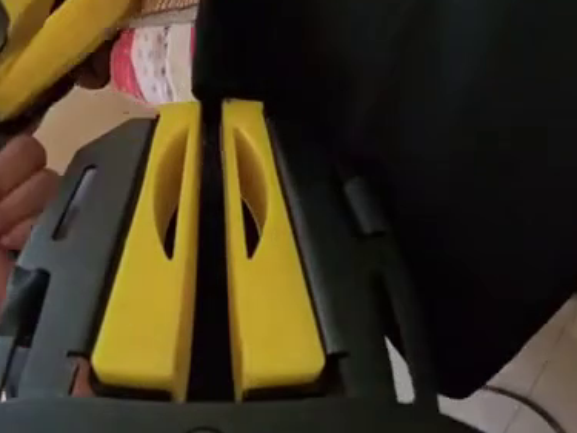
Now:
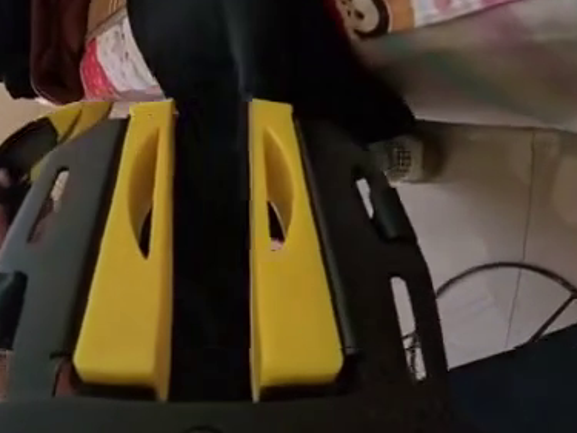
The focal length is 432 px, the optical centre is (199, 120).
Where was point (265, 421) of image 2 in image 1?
on the gripper
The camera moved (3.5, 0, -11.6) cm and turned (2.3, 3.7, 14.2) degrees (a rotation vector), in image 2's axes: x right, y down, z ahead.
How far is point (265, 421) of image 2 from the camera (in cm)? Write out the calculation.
Match in image 1: it moves with the camera, so can't triangulate
Depth by eye ≈ 4.8 cm
